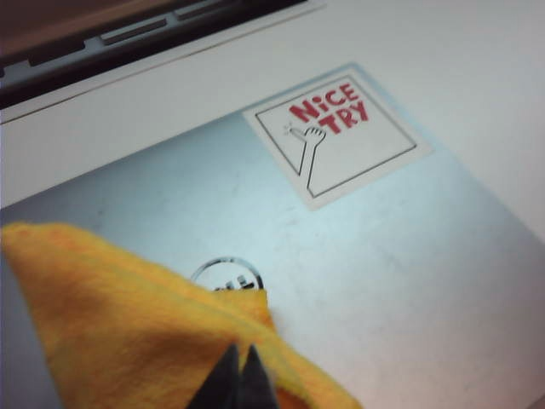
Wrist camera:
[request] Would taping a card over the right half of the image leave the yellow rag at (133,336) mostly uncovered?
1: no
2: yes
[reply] 2
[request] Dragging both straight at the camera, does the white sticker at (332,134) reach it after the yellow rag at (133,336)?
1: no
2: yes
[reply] 2
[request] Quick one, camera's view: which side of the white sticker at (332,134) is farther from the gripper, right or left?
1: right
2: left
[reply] 1
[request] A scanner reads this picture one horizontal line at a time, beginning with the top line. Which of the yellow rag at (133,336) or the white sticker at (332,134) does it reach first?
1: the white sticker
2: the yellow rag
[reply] 1
